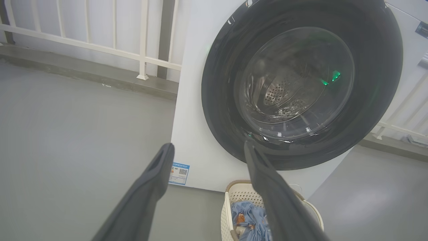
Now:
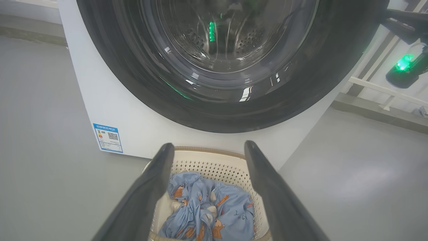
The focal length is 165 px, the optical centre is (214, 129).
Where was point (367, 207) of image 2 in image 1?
[379, 226]
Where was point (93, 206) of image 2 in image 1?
[172, 232]
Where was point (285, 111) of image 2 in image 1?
[326, 155]
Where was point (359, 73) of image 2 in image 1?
hidden
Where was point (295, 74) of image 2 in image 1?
[333, 130]
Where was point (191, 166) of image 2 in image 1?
[244, 196]
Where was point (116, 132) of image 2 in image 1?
[187, 168]
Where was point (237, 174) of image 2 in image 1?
hidden
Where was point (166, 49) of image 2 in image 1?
[245, 111]
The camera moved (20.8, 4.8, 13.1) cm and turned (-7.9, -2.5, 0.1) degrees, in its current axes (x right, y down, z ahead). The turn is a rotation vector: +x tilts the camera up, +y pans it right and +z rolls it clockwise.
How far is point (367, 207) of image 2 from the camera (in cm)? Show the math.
In image 1: (379, 226)
Lens distortion: too large to triangulate
Depth by eye ≈ 61.8 cm
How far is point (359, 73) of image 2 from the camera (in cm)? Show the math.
In image 1: hidden, so can't triangulate
Depth by eye ≈ 122.6 cm
